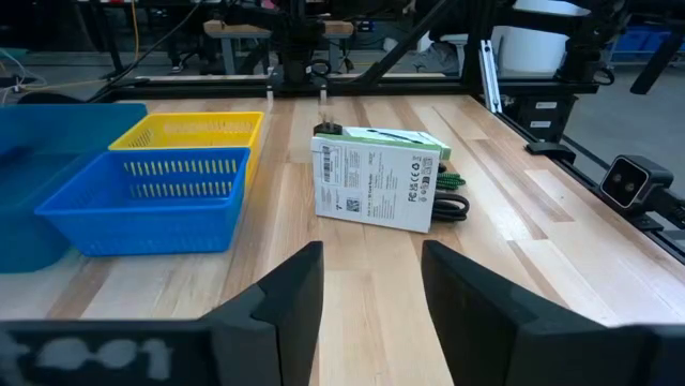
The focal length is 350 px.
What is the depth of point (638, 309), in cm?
26.8
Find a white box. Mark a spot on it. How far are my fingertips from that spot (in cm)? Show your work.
Where the fingertips would meet: at (377, 257), depth ≈ 11.0 cm
White box: at (375, 175), depth ≈ 32.4 cm
Forward = object depth - fingertip depth = 32.4 - 11.0 = 21.4 cm
Right of the fingertips ≈ 1.8 cm
Down from the fingertips ≈ -3.9 cm
Total distance = sqrt(forward^2 + right^2 + down^2) = sqrt(21.4^2 + 1.8^2 + (-3.9)^2) = 21.8 cm
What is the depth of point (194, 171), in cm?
37.3
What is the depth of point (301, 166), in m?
0.46
